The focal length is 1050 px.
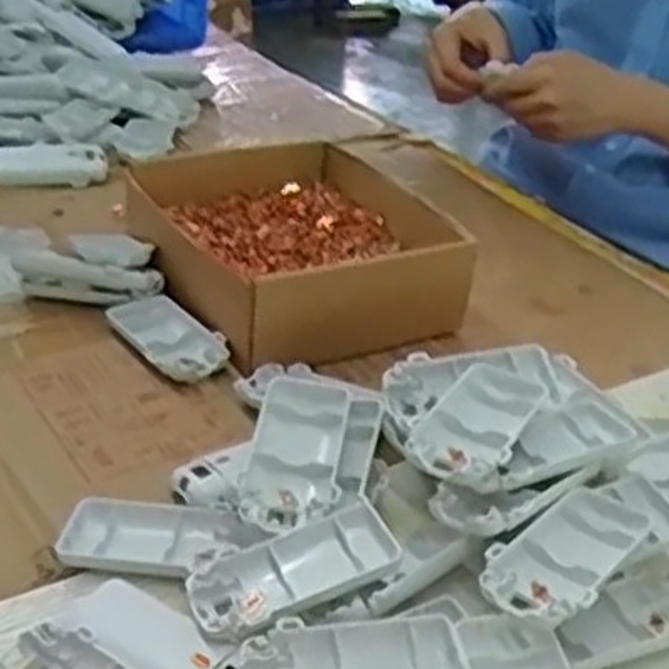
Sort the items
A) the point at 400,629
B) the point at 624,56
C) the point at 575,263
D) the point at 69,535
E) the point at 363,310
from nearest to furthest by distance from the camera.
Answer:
1. the point at 400,629
2. the point at 69,535
3. the point at 363,310
4. the point at 575,263
5. the point at 624,56

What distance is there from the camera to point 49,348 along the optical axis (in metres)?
0.683

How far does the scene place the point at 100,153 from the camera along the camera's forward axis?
0.922 meters

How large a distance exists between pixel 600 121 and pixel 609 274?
197mm

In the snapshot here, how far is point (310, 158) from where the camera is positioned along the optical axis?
33.93 inches

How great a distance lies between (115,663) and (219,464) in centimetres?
13.2

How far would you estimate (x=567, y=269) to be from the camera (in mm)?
844

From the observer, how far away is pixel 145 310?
0.711 m

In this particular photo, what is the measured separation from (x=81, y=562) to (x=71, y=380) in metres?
0.166

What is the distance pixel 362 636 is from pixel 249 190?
465 mm

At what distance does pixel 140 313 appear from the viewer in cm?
70.9

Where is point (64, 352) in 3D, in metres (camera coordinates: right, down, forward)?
(-0.175, 0.012, 0.683)

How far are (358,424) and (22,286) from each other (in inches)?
11.53

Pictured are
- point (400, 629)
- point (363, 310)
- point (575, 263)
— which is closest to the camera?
point (400, 629)

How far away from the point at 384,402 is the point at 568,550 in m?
0.130

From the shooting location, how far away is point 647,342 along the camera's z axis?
78.3 cm

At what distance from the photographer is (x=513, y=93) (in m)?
1.016

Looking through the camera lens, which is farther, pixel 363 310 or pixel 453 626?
pixel 363 310

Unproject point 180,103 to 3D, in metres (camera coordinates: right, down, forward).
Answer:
(-0.152, -0.228, 1.051)

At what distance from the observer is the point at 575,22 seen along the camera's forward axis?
45.80 inches

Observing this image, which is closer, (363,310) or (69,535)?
(69,535)

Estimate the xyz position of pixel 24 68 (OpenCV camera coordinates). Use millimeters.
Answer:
(-297, -255, 1020)

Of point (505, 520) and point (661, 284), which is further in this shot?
point (661, 284)
